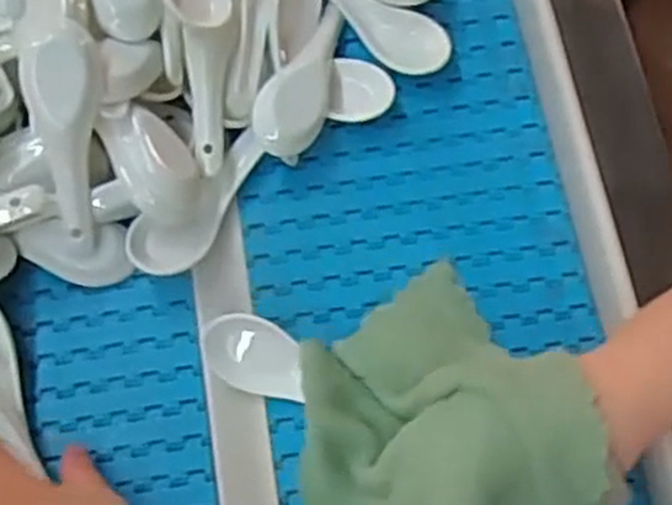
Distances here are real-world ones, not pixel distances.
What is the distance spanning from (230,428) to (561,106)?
26.0 centimetres

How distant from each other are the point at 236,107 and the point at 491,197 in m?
0.157

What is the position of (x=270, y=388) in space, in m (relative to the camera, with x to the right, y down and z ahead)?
(-0.035, 0.073, 0.476)

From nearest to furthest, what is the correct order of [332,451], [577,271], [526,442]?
[526,442] < [332,451] < [577,271]

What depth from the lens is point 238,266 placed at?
0.508m

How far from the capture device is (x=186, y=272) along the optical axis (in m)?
0.499

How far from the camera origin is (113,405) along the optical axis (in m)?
0.480

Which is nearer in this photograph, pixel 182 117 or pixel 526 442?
pixel 526 442

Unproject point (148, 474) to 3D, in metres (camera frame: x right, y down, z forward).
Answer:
(-0.100, 0.118, 0.465)

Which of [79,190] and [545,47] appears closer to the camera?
[79,190]

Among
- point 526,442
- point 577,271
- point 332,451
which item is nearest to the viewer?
point 526,442

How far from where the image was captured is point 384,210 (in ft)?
1.732

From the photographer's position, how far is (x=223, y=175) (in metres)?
0.512

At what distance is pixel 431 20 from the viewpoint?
0.560 metres

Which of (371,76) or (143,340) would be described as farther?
(371,76)

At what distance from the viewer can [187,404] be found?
48.1 cm

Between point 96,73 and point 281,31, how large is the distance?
13.0 cm

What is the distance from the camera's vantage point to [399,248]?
51.8 centimetres

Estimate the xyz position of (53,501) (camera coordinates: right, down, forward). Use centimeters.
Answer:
(-12.4, 11.0, 38.3)

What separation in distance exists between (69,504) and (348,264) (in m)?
0.208

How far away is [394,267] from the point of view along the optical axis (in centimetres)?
51.3

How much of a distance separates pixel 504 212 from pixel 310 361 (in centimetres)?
15.0

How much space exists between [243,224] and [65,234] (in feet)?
0.328
